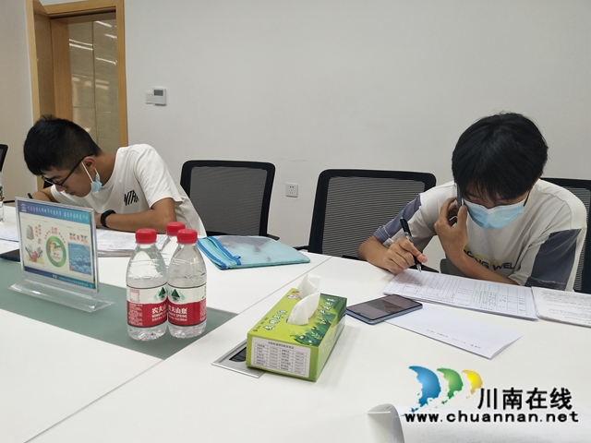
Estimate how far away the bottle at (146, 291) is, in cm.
70.0
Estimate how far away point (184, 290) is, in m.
0.68
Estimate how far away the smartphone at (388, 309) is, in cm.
85.1
